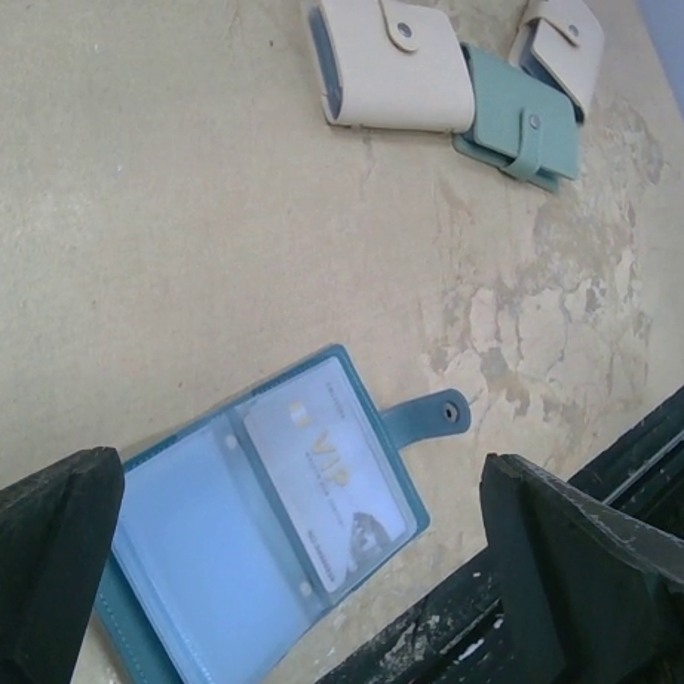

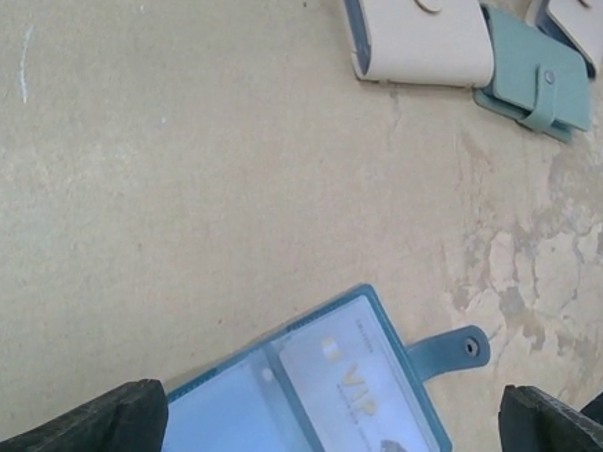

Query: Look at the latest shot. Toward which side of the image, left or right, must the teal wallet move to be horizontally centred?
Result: left
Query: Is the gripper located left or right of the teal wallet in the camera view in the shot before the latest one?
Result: left
